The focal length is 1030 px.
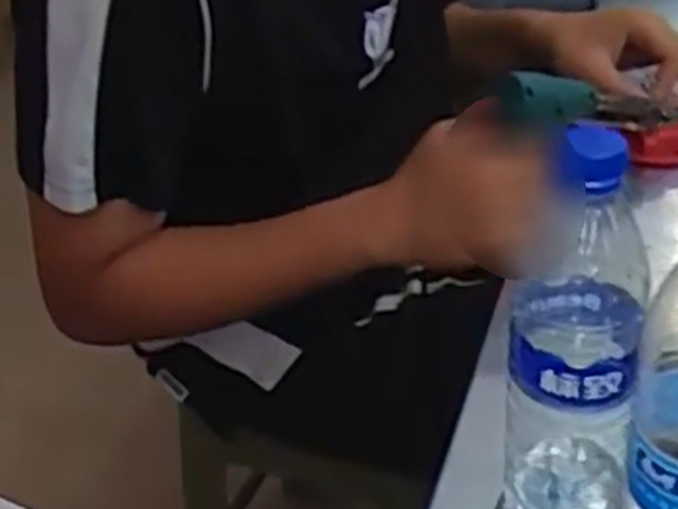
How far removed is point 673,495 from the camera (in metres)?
0.46

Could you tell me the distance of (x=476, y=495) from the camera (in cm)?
59.6

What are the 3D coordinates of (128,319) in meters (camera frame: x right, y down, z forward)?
(-0.175, 0.054, 0.852)

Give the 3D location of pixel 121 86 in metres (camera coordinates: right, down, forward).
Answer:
(-0.208, -0.161, 0.980)

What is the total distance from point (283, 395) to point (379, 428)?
0.09 m

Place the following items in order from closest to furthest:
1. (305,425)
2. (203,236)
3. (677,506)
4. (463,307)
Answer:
1. (677,506)
2. (203,236)
3. (463,307)
4. (305,425)

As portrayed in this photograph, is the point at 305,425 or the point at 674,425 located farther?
the point at 305,425

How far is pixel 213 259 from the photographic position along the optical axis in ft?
2.61

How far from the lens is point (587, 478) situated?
1.902 feet

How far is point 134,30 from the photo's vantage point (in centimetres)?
86.8

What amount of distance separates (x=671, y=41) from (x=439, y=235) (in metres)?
0.29

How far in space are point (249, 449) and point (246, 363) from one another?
0.15 meters

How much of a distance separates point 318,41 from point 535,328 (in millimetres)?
420

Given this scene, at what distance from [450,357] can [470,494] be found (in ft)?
1.00

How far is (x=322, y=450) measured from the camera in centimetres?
99.3

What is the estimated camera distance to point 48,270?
83.3 centimetres

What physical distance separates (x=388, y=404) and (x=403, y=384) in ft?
0.09

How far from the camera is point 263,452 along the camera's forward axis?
3.397 feet

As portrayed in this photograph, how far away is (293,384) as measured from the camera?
95.3 centimetres

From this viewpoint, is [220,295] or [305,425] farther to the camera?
[305,425]

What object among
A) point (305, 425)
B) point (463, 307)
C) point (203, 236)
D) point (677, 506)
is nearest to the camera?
point (677, 506)

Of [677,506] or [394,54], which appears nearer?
[677,506]

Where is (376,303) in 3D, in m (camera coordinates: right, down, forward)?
(0.032, 0.042, 0.892)
